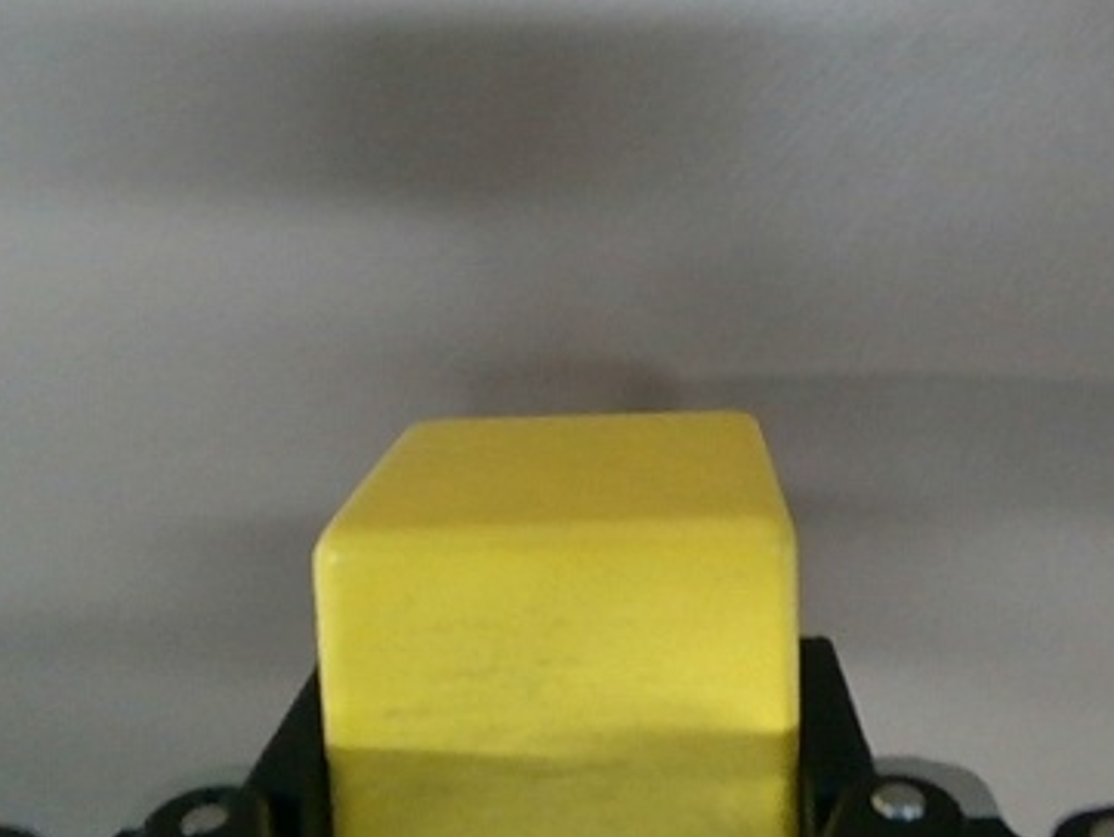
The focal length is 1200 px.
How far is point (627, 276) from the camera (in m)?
0.20
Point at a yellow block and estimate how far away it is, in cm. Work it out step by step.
Position in the image: (560, 594)
Endpoints: (325, 700), (794, 687)
Size in the image = sqrt((794 - 325)^2 + (700 - 687)^2) = 469 px
True size: about 5.1 cm
Distance from the camera = focal length * true size / size in the image = 1200 * 5.1 / 469 = 13.0 cm
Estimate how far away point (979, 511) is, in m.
0.21
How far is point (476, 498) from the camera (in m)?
0.14
